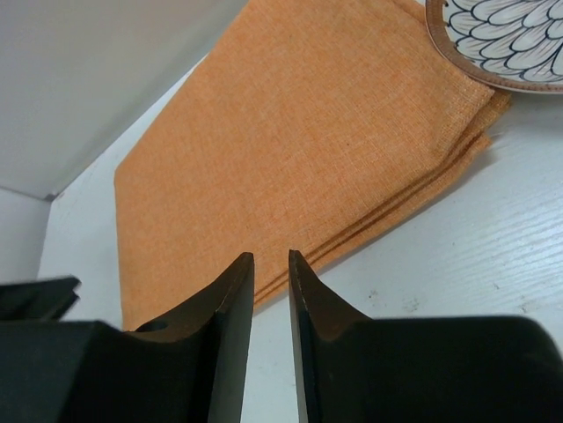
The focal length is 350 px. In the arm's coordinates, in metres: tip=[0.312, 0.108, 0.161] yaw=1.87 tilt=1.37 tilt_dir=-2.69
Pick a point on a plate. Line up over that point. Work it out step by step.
Plate: at (505, 43)
Where the gripper would land: (400, 305)
Offset right in the picture: about 0.112 m
Offset up in the picture: about 0.165 m
Picture right, in the arm's axes = (cos(yaw), sin(yaw)) = (cos(1.87), sin(1.87)) = (-0.295, 0.956)
Picture up, in the arm's axes = (-sin(yaw), cos(yaw)) = (-0.956, -0.295)
Move = offset right * picture right + offset up * picture up = 0.112 * (-0.295, 0.956) + 0.165 * (-0.956, -0.295) = (-0.191, 0.058) m
Goal = tip + move = (0.312, 0.108) + (-0.191, 0.058) = (0.121, 0.166) m
Distance to move = sqrt((-0.191)^2 + 0.058^2) = 0.200 m
Already lined up (within 0.02 m)? 0.200 >= 0.02, so no
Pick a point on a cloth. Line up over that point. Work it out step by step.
Cloth: at (323, 121)
Where the gripper would land: (400, 305)
Offset right in the picture: about -0.038 m
Offset up in the picture: about 0.172 m
Picture right, in the arm's axes = (cos(yaw), sin(yaw)) = (cos(1.87), sin(1.87)) = (-0.295, 0.956)
Picture up, in the arm's axes = (-sin(yaw), cos(yaw)) = (-0.956, -0.295)
Move = offset right * picture right + offset up * picture up = -0.038 * (-0.295, 0.956) + 0.172 * (-0.956, -0.295) = (-0.153, -0.087) m
Goal = tip + move = (0.312, 0.108) + (-0.153, -0.087) = (0.159, 0.021) m
Distance to move = sqrt((-0.153)^2 + (-0.087)^2) = 0.176 m
Already lined up (within 0.02 m)? 0.176 >= 0.02, so no
